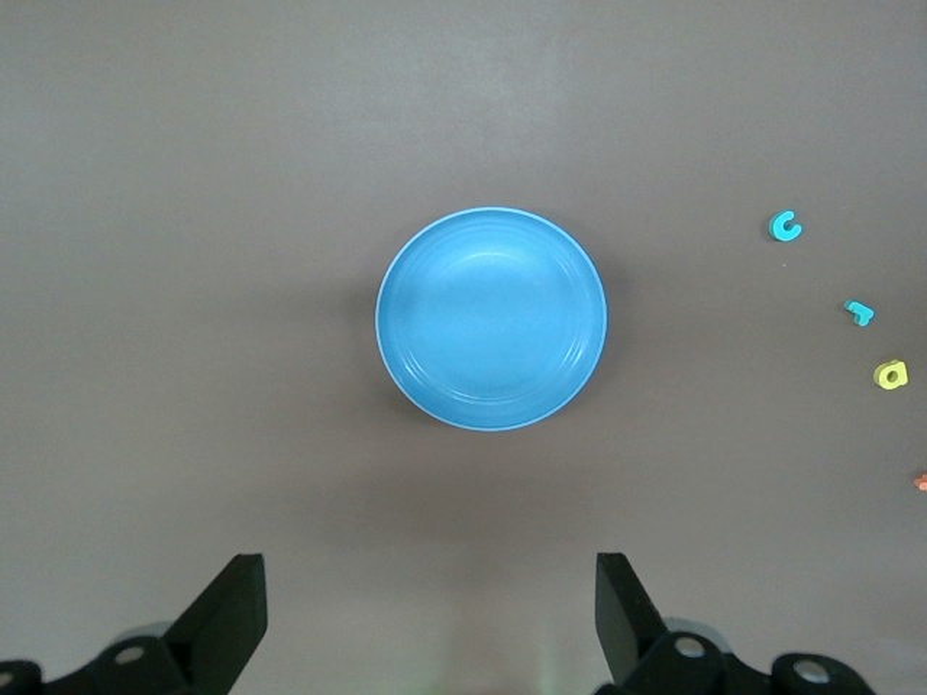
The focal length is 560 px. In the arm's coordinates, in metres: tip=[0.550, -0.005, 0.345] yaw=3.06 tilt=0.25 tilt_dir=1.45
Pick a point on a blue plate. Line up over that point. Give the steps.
Blue plate: pixel (490, 303)
Going straight down, the gripper lands at: (458, 294)
Gap right in the image ≈ 0.028 m
Gap up in the image ≈ -0.009 m
Image right, in the arm's axes = (cos(yaw), sin(yaw)) = (cos(3.06), sin(3.06)) = (-0.997, 0.082)
Image up, in the arm's axes = (-sin(yaw), cos(yaw)) = (-0.082, -0.997)
Move = gap right × image right + gap up × image up = 0.028 × (-0.997, 0.082) + (-0.009) × (-0.082, -0.997) = (-0.027, 0.011) m
Target = tip + move = (0.550, -0.005) + (-0.027, 0.011) = (0.523, 0.006) m
Length of the move = √((-0.027)² + 0.011²) = 0.029 m
Lined up to begin with (within 0.02 m)? 0.029 ≥ 0.02, so no
